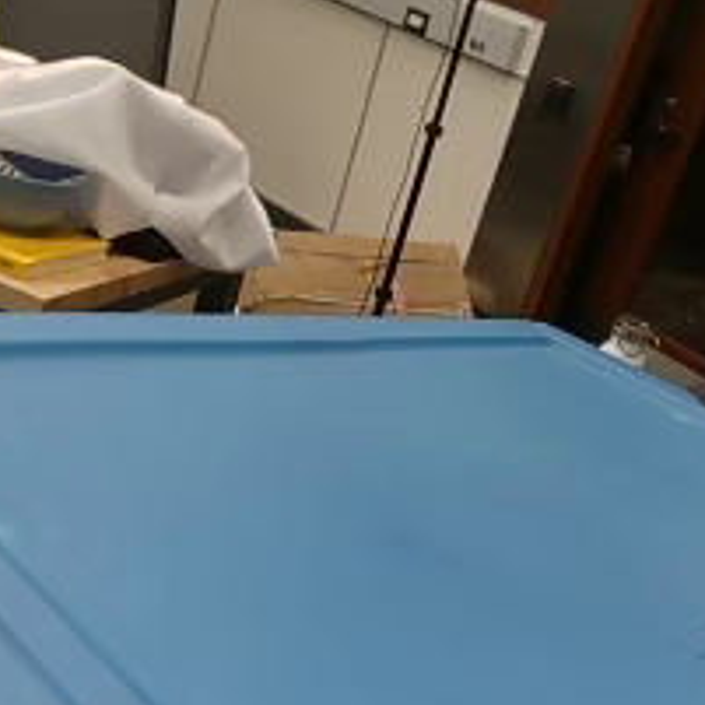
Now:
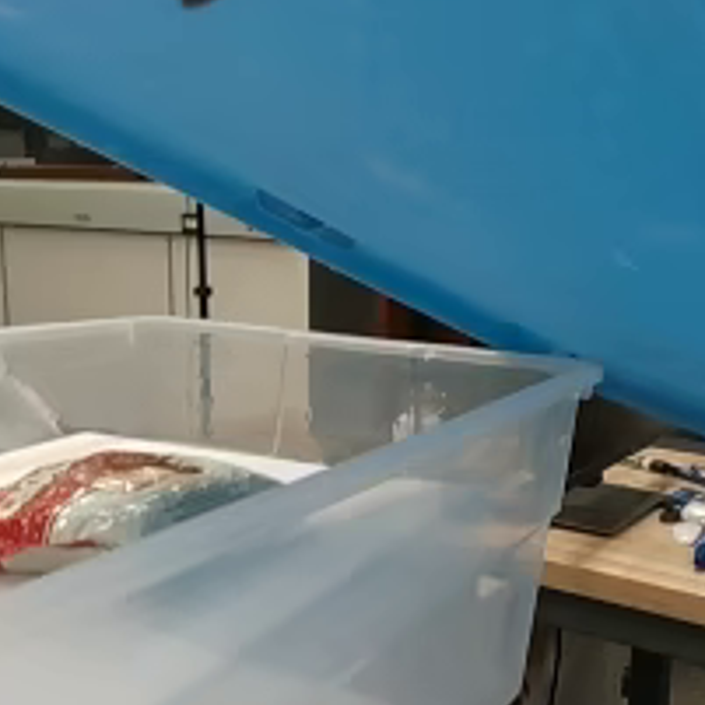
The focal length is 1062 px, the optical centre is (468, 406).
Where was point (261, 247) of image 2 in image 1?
[476, 69]
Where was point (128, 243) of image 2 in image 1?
[345, 20]
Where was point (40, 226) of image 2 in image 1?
out of view
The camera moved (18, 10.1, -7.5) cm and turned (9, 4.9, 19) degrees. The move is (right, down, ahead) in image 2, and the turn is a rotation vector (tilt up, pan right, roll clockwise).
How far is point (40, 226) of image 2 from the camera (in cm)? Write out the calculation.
Match in image 1: out of view, so can't triangulate
Depth ≈ 436.1 cm
